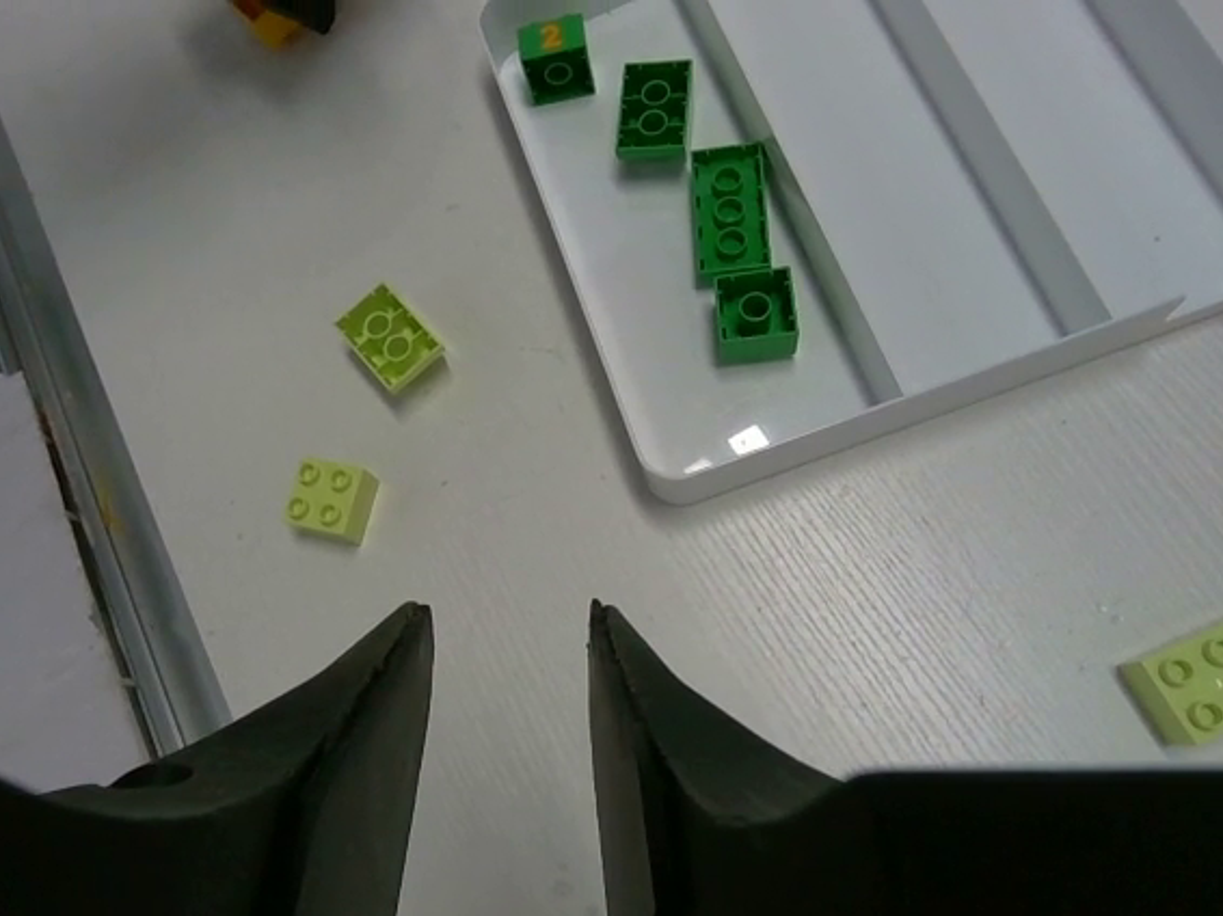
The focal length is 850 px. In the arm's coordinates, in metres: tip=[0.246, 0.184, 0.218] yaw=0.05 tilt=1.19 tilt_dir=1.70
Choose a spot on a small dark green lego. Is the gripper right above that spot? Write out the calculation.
Small dark green lego: at (556, 65)
Going straight down, the gripper lands at: (624, 720)
Gap right in the picture ≈ -0.024 m
Gap up in the picture ≈ 0.304 m
Picture right, in the arm's axes = (cos(yaw), sin(yaw)) = (cos(0.05), sin(0.05)) = (0.999, 0.050)
Picture up, in the arm's axes = (-sin(yaw), cos(yaw)) = (-0.050, 0.999)
Move = gap right · picture right + gap up · picture up = -0.024 · (0.999, 0.050) + 0.304 · (-0.050, 0.999) = (-0.039, 0.302) m
New position = tip + move = (0.246, 0.184) + (-0.039, 0.302) = (0.207, 0.486) m
Distance to move = √((-0.039)² + 0.302²) = 0.305 m
Lined up (within 0.02 m)? 0.305 ≥ 0.02, so no
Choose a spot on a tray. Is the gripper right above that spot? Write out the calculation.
Tray: at (1003, 199)
Going straight down, the gripper lands at: (624, 720)
Gap right in the picture ≈ 0.167 m
Gap up in the picture ≈ 0.214 m
Picture right, in the arm's axes = (cos(yaw), sin(yaw)) = (cos(0.05), sin(0.05)) = (0.999, 0.050)
Picture up, in the arm's axes = (-sin(yaw), cos(yaw)) = (-0.050, 0.999)
Move = gap right · picture right + gap up · picture up = 0.167 · (0.999, 0.050) + 0.214 · (-0.050, 0.999) = (0.156, 0.222) m
New position = tip + move = (0.246, 0.184) + (0.156, 0.222) = (0.402, 0.406) m
Distance to move = √(0.156² + 0.222²) = 0.271 m
Lined up (within 0.02 m)? 0.271 ≥ 0.02, so no
